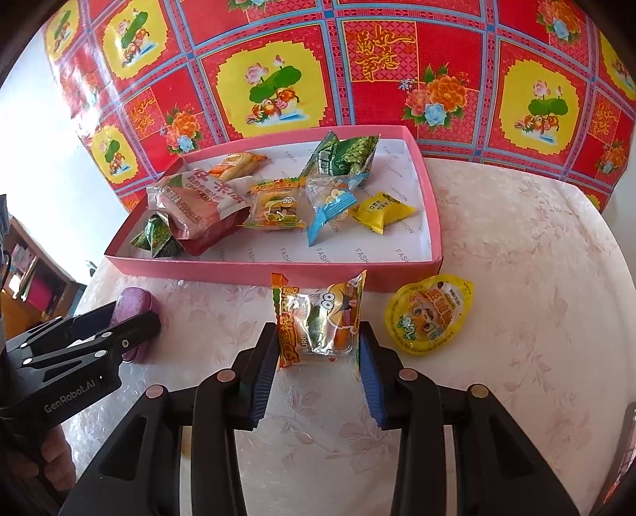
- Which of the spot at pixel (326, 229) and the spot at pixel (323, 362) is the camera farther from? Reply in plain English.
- The spot at pixel (326, 229) is the more distant one.
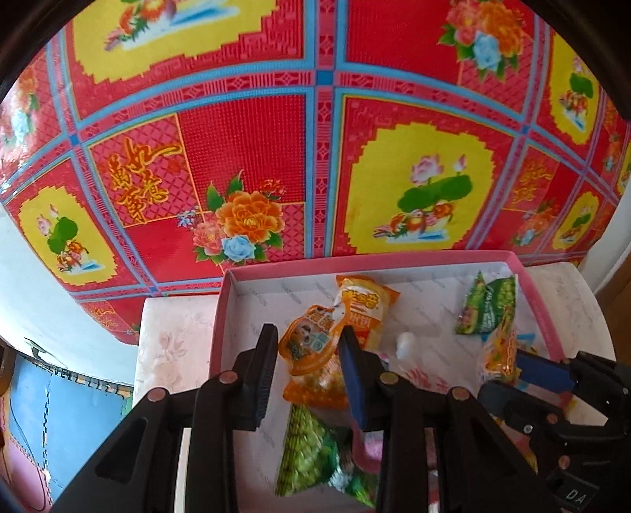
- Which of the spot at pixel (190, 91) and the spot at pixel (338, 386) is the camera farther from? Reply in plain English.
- The spot at pixel (338, 386) is the more distant one.
